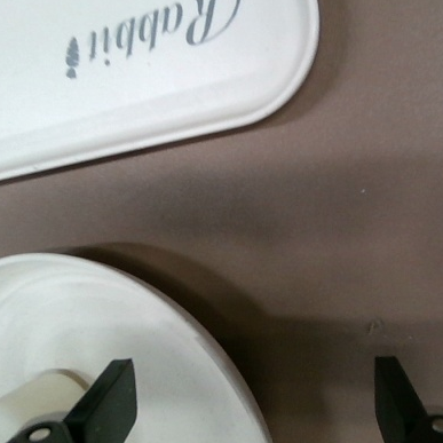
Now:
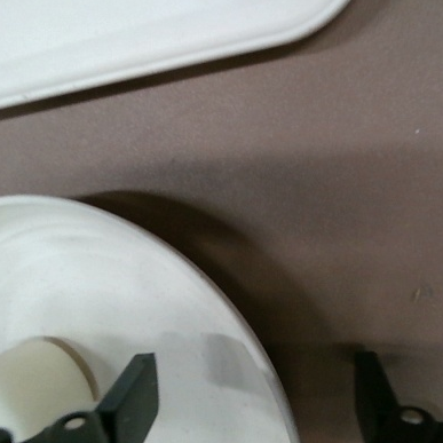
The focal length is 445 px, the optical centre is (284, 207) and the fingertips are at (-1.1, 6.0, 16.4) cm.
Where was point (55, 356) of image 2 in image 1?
[67, 386]
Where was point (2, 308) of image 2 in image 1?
[21, 345]
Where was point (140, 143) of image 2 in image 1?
[134, 202]
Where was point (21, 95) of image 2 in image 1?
[31, 166]
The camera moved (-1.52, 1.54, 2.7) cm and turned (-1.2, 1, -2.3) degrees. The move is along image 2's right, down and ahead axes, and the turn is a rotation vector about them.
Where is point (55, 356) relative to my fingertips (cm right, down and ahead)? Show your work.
Match in image 1: (67, 386)
Lens distortion: small, but there's too little parallax to triangulate reliably
Estimated depth ≈ 18.9 cm
Right of the camera = (x − centre x) × depth ÷ focal length = (55 − 284) × 18.9 ÷ 445 = -9.7 cm
Down from the camera = (y − centre y) × depth ÷ focal length = (356 − 207) × 18.9 ÷ 445 = 6.3 cm
From the fingertips = (right, down, depth) − fingertips = (-9.7, 6.3, 18.9) − (-1.1, 6.0, 16.4) = (-8.6, 0.3, 2.5) cm
Between the fingers? no
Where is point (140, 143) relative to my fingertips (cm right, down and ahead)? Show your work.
Match in image 1: (134, 202)
Lens distortion: small
Without the rotation = (134, 202) rotated by (1.2, -1, 2.3) degrees = (126, 186)
Parallax in y = 186 − 143 = 43 px
Pixels from centre = 186 − 207 = -21 px
Depth = (focal length × move down − pixels from centre × move ahead) ÷ parallax = (445 × 1.54 − (-21) × 2.7) ÷ 43 = (685.3 − (-56.7)) ÷ 43 = 742 ÷ 43 = 17.3 cm
Right of the camera = (x − centre x) × depth ÷ focal length = (140 − 284) × 17.3 ÷ 445 = -5.6 cm
Down from the camera = (y − centre y) × depth ÷ focal length = (143 − 207) × 17.3 ÷ 445 = -2.5 cm
From the fingertips = (right, down, depth) − fingertips = (-5.6, -2.5, 17.3) − (-1.1, 6.0, 16.4) = (-4.5, -8.5, 0.9) cm
Between the fingers? no
